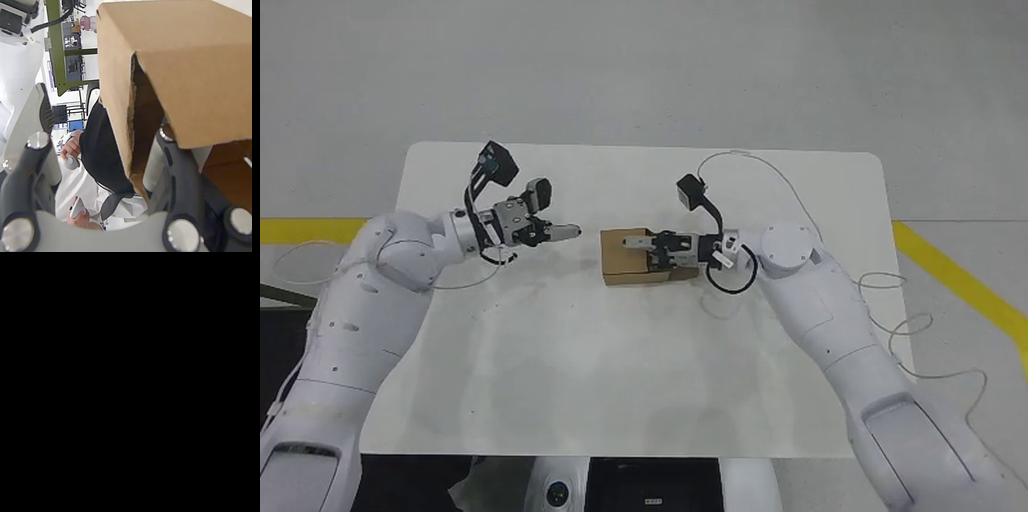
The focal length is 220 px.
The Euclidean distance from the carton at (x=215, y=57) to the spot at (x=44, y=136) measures 7.6 cm.
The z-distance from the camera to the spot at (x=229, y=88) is 8.2 cm.
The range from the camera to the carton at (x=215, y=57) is 8.7 cm.
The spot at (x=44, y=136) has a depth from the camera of 8.8 cm.
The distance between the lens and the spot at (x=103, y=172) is 64.9 cm.
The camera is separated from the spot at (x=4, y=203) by 6.8 cm.
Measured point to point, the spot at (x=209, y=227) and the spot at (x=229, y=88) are 4.8 cm apart.
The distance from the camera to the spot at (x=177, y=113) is 7.7 cm.
